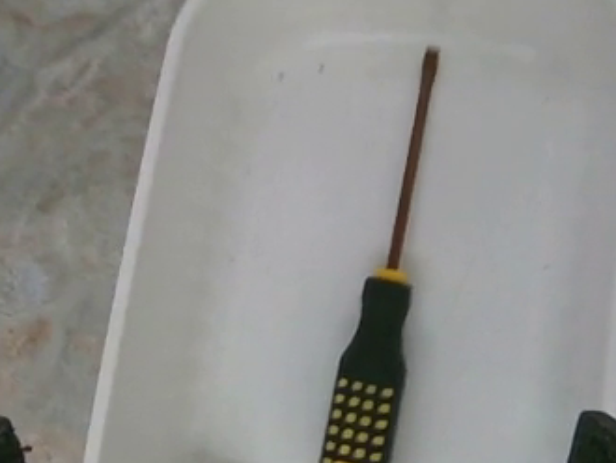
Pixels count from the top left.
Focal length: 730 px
camera to the screwdriver at pixel column 383, row 307 distance pls
[A] 0.128 meters
[B] 0.276 meters
=> [B]
What depth would a depth sensor at the camera report for pixel column 420, row 458?
[A] 0.284 meters
[B] 0.470 meters
[C] 1.293 meters
[D] 0.780 meters
=> [A]
Need the closer of pixel column 615, row 47 and pixel column 422, row 168 to the camera.
[A] pixel column 422, row 168
[B] pixel column 615, row 47
=> [B]
How far back from the lens is pixel column 206, row 346?
[A] 0.145 meters
[B] 0.304 meters
[C] 0.069 meters
=> [B]
Find the distance between pixel column 60, row 193 and the camera.
[A] 0.341 meters
[B] 0.505 meters
=> [A]
Give an estimate of the distance between pixel column 206, row 346 and the screwdriver at pixel column 383, row 307.
[A] 0.078 meters
[B] 0.132 meters
=> [A]
